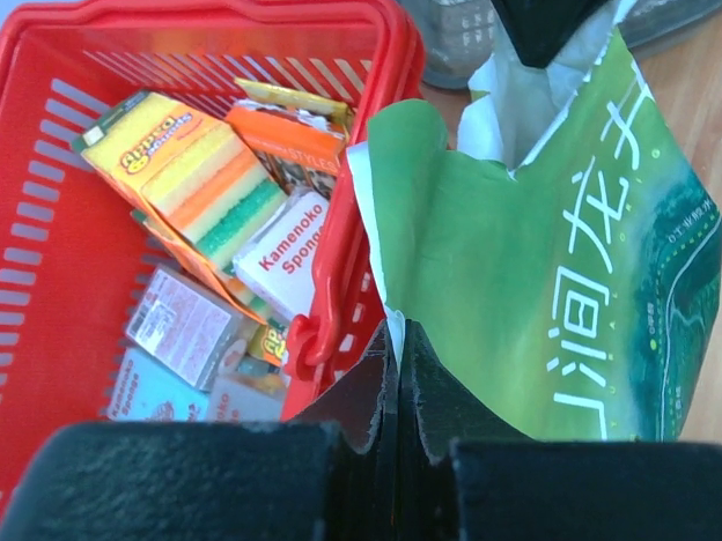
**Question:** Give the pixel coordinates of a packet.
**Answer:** (293, 252)

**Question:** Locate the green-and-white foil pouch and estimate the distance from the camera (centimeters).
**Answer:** (553, 259), 18 centimeters

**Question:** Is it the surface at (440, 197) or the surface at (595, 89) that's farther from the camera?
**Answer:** the surface at (595, 89)

